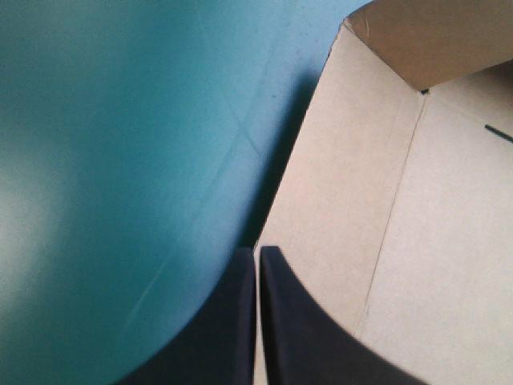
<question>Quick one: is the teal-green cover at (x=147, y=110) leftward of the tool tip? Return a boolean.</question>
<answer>True</answer>
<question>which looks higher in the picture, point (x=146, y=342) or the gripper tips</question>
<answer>The gripper tips.</answer>
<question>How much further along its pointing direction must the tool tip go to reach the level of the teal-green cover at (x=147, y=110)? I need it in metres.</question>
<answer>Around 0.167 m.</answer>
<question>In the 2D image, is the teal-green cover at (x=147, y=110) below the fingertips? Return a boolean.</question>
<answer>False.</answer>
